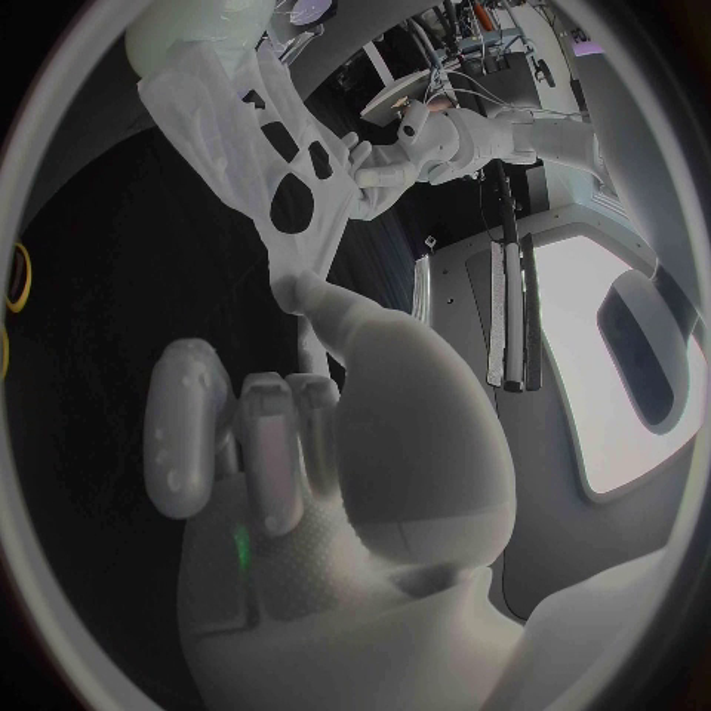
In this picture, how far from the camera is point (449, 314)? 1.8 m
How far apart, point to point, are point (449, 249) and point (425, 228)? 0.4 m
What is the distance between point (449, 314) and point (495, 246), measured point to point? 1.4 m
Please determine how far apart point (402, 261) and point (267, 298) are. 1.9 m
